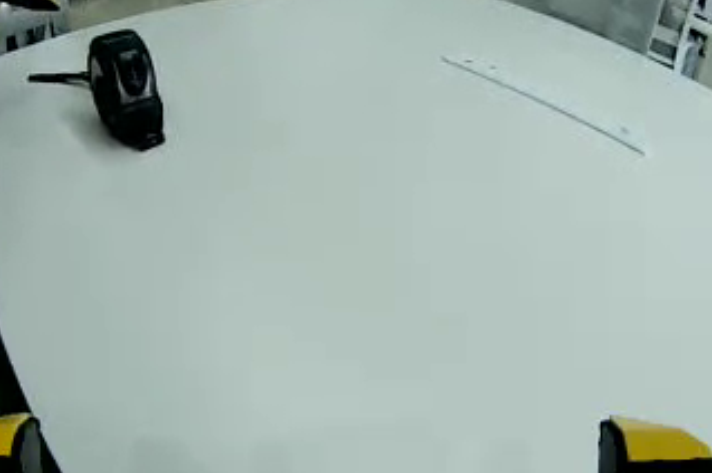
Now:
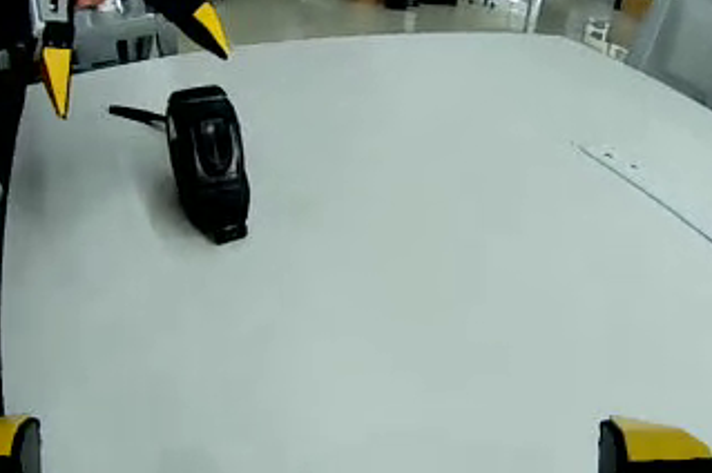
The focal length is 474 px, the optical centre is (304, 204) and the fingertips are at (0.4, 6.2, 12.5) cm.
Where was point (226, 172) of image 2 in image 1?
[143, 92]
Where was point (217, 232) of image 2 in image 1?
[140, 142]
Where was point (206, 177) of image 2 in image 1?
[127, 97]
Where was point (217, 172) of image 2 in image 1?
[136, 92]
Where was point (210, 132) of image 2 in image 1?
[129, 59]
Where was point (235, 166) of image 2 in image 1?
[150, 87]
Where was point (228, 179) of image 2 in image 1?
[145, 97]
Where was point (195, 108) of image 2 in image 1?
[112, 46]
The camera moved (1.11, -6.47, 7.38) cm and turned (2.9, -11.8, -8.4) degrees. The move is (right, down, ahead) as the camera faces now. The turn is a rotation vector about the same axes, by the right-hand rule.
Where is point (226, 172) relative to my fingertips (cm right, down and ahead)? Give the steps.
In image 1: (143, 92)
Lens distortion: too large to triangulate
Depth by eye ≈ 32.0 cm
Right of the camera = (x - centre x) * depth / focal length = (226 - 304) * 32.0 / 474 = -5.3 cm
Down from the camera = (y - centre y) * depth / focal length = (172 - 204) * 32.0 / 474 = -2.2 cm
From the fingertips = (right, down, depth) - fingertips = (-5.3, -2.2, 32.0) - (0.4, 6.2, 12.5) = (-5.7, -8.4, 19.5) cm
Between the fingers? no
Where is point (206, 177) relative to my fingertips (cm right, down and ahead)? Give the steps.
In image 1: (127, 97)
Lens distortion: too large to triangulate
Depth by eye ≈ 31.7 cm
Right of the camera ≈ -6.7 cm
Down from the camera ≈ -1.9 cm
From the fingertips = (right, down, depth) - fingertips = (-6.7, -1.9, 31.7) - (0.4, 6.2, 12.5) = (-7.1, -8.1, 19.2) cm
Between the fingers? no
